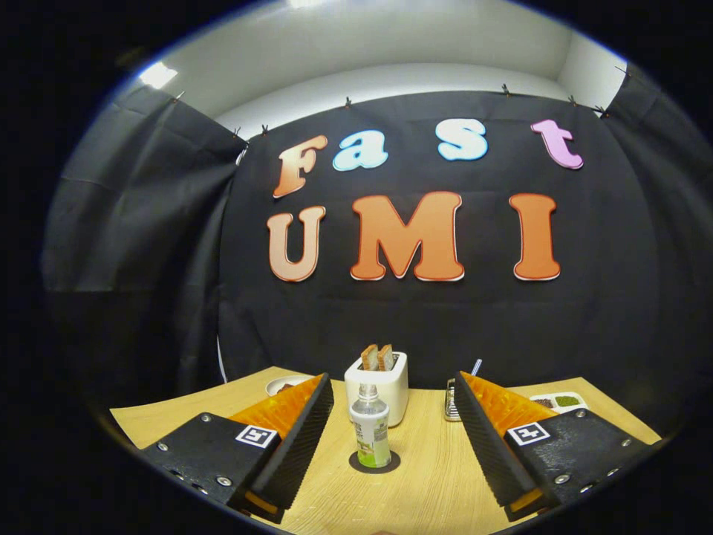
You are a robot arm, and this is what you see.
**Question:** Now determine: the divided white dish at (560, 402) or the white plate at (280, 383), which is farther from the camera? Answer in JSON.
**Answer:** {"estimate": "white plate"}

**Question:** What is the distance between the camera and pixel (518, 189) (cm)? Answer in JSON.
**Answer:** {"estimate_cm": 58.4}

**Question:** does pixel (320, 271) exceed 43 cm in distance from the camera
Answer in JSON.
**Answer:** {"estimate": true}

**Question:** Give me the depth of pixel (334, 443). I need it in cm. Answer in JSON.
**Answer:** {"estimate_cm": 33.7}

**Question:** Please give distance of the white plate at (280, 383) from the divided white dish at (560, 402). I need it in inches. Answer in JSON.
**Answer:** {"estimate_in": 29.5}

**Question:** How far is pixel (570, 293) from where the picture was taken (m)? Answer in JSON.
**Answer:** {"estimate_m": 0.486}

